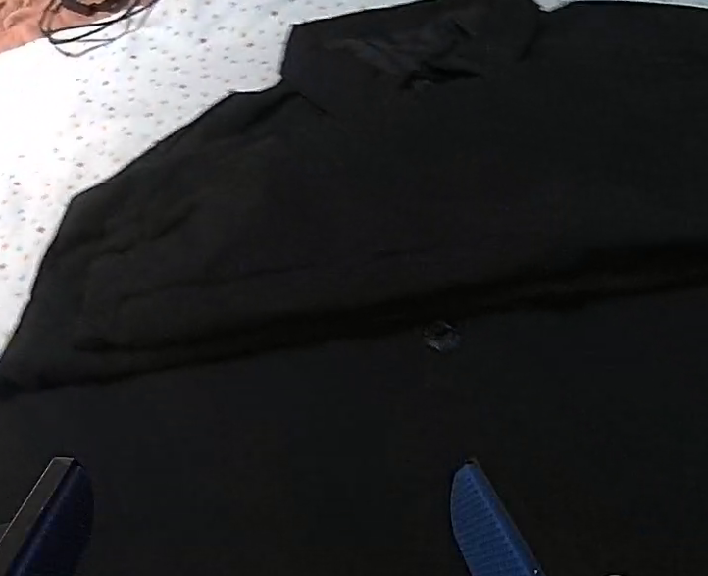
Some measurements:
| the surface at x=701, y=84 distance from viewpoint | 29.1 centimetres |
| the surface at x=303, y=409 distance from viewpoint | 23.6 centimetres |
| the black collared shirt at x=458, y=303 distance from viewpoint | 25.0 centimetres |
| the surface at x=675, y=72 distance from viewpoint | 30.5 centimetres |
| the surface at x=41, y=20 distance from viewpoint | 66.2 centimetres |
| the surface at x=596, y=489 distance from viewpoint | 18.0 centimetres |
